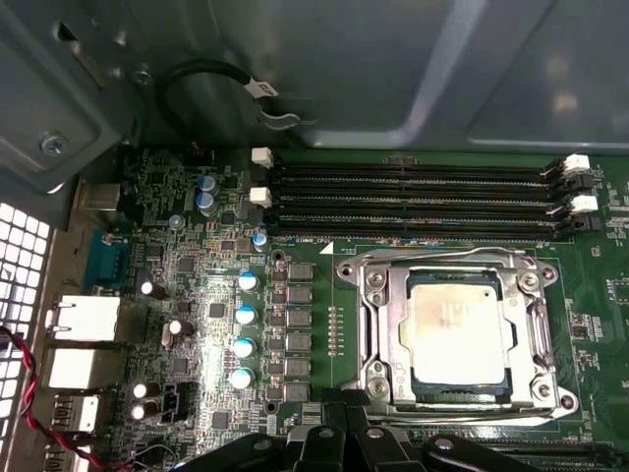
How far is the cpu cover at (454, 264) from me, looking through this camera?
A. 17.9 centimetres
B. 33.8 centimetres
A. 17.9 centimetres
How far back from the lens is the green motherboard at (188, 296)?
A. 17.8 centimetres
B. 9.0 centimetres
A. 17.8 centimetres
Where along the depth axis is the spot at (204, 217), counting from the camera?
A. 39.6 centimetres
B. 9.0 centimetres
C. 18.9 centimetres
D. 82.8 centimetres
C. 18.9 centimetres
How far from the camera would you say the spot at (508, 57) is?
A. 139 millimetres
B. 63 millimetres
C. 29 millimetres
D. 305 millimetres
A. 139 millimetres
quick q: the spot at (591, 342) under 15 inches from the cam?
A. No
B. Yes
B. Yes
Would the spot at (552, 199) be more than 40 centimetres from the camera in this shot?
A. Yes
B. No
B. No
